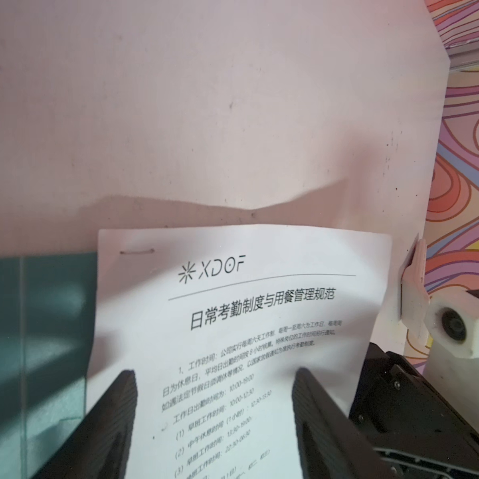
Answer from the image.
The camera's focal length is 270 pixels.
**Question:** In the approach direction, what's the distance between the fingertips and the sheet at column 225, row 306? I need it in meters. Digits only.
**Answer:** 0.049

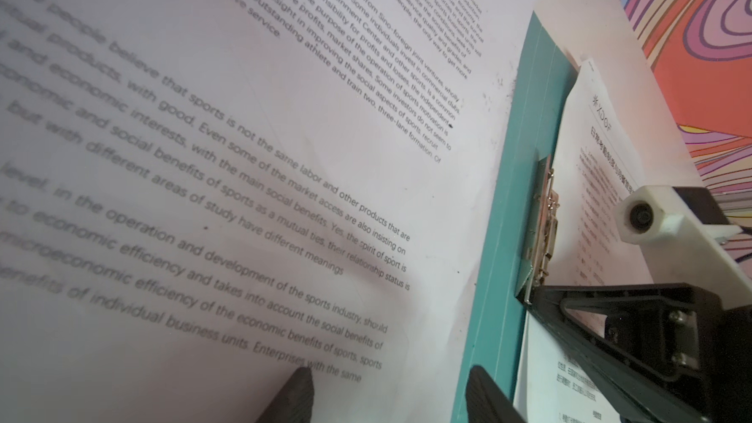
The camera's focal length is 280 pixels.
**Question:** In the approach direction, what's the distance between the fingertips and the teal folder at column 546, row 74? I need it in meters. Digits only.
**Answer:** 0.182

